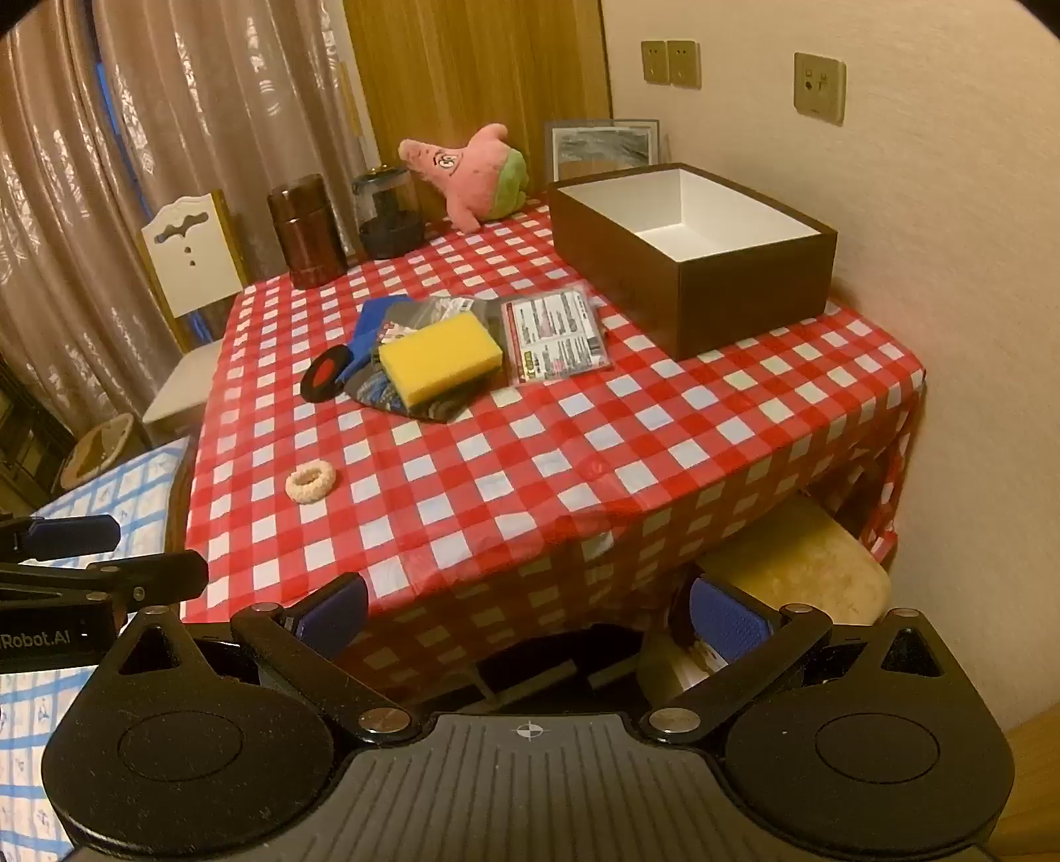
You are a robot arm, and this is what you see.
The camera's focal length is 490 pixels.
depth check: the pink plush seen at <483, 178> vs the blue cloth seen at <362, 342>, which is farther the pink plush
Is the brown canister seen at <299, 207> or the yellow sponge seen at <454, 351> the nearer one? the yellow sponge
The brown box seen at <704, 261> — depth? approximately 42 centimeters
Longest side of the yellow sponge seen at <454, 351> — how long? approximately 11 centimeters
